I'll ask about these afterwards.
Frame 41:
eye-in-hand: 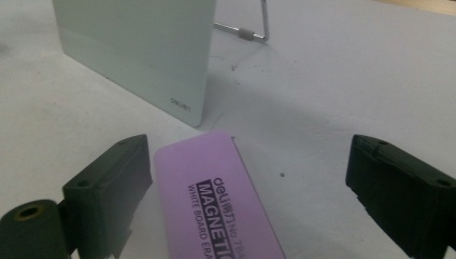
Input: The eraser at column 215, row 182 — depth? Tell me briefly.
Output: Maybe 12.9 cm.
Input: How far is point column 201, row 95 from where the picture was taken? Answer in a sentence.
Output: That's 17.2 cm.
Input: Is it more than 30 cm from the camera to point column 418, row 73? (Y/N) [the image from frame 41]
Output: N
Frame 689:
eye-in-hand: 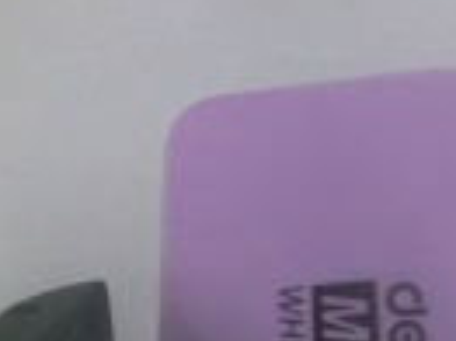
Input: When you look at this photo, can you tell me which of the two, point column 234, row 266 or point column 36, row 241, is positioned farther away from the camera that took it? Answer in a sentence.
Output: Point column 36, row 241 lies farther out.
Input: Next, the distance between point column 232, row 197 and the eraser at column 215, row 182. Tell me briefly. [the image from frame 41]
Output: Looks like 1.2 cm.
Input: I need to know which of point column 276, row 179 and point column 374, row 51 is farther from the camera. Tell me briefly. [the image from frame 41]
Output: Point column 374, row 51, by depth.
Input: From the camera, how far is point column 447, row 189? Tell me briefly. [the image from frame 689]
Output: 10.1 cm or so.
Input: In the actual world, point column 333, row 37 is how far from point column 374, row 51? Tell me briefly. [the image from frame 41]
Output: Around 4.7 cm.
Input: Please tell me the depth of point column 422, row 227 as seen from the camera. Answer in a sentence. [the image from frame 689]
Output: It's 9.9 cm away.
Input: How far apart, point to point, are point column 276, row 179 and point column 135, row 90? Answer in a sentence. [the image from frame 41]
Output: The distance is about 15.0 cm.
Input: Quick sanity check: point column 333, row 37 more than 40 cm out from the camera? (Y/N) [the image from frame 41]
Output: N
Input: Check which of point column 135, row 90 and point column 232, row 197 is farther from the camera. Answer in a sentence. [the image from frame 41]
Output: Point column 135, row 90 is more distant.
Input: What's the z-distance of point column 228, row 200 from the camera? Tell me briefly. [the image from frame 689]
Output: 10.9 cm.
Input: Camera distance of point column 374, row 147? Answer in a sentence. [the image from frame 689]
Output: Point column 374, row 147 sits about 10.7 cm away.
